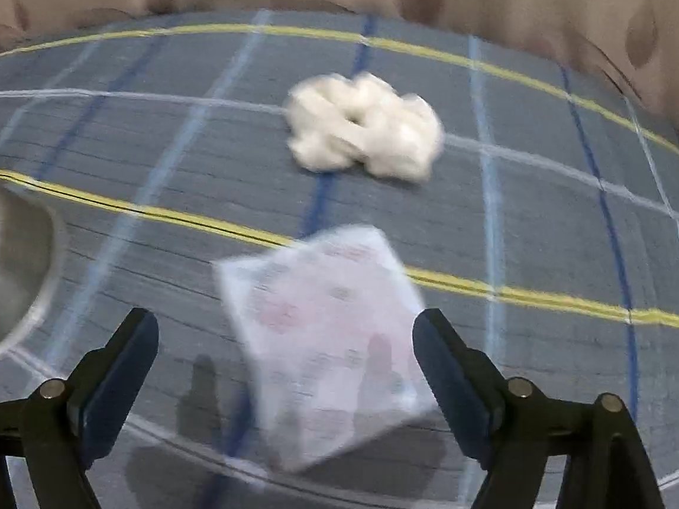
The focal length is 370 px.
Who is nearer to the camera, the flat white packet near <329, 338> or the white scrunchie near <363, 131>?

The flat white packet

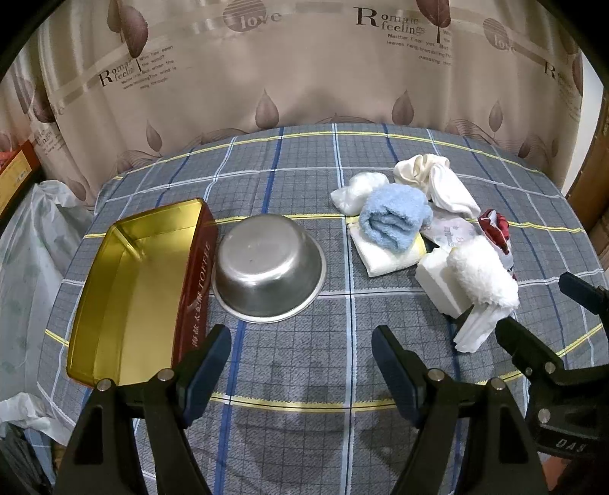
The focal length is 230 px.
Who is nearer to the camera, the steel bowl near <267, 267> or the open gold tin near <133, 289>?

The steel bowl

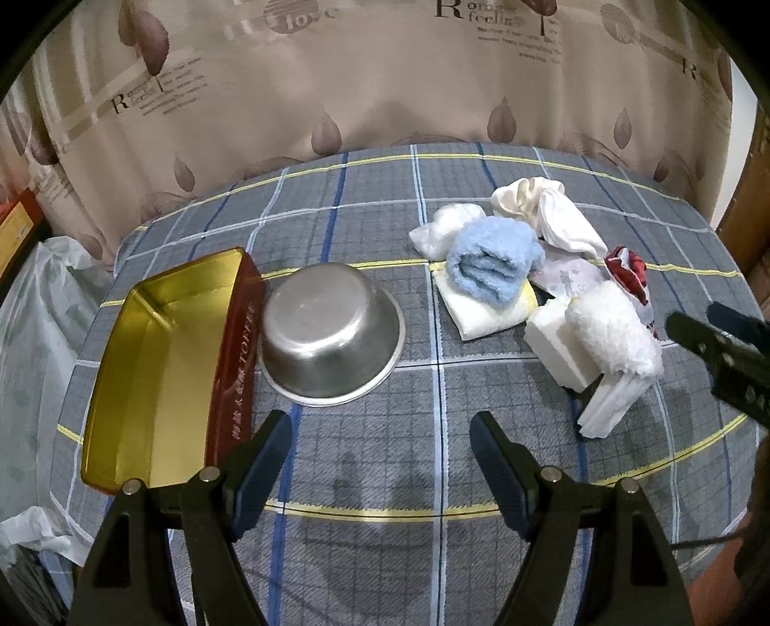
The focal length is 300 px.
Who is nearer to the camera, the white fluffy cloth near <611, 330> or the blue fluffy towel near <493, 262>?

The white fluffy cloth

